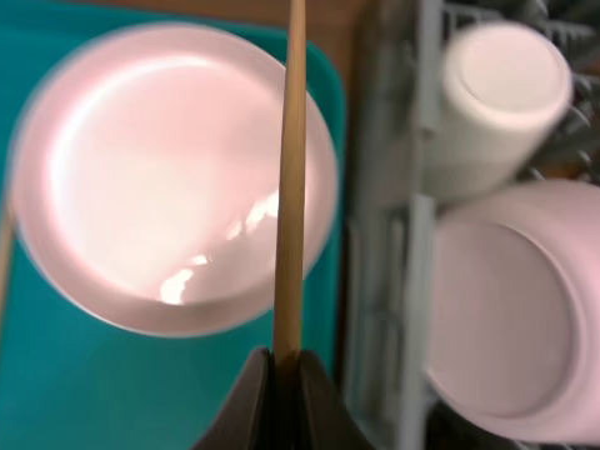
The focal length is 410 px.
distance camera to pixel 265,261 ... 25 centimeters
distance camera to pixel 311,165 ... 26 centimeters
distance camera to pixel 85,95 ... 24 centimeters
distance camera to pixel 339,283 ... 26 centimeters
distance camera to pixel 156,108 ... 25 centimeters
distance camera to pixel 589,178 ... 29 centimeters
